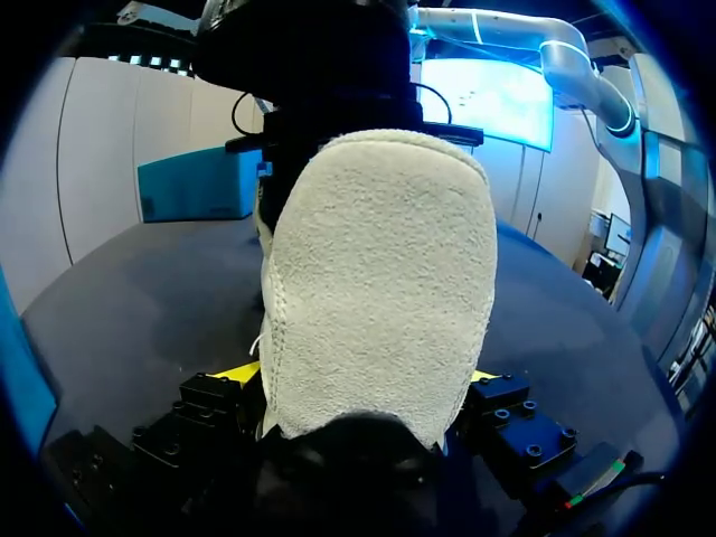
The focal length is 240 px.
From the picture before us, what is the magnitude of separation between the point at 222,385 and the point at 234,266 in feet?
0.629

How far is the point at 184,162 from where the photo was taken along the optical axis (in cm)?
32.7

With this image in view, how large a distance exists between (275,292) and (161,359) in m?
0.134

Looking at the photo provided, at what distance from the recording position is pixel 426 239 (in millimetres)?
60

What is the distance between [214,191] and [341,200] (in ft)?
1.376

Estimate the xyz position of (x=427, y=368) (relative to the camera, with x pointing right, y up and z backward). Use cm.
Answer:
(2.1, -2.8, -6.3)

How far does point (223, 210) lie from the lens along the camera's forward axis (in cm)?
38.2

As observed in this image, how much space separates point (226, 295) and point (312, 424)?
0.168 m

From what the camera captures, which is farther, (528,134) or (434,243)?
(528,134)

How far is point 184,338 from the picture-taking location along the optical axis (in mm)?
137

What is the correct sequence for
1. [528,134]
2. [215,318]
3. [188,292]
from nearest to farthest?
[215,318]
[188,292]
[528,134]

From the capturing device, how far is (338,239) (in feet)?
0.201

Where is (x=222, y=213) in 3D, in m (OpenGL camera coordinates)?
(-0.252, 0.114, -0.384)

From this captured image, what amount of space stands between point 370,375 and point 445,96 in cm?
200.6

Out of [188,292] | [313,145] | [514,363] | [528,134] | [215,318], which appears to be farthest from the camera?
[528,134]

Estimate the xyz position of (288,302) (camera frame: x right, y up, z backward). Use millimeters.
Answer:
(-19, -8, -65)

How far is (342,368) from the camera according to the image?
2.49 inches

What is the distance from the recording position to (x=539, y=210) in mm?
1806

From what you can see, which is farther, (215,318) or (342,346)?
(215,318)

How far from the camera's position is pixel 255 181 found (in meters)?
0.422

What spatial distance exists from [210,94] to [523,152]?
291.1 centimetres

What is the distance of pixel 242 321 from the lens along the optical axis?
16.5cm
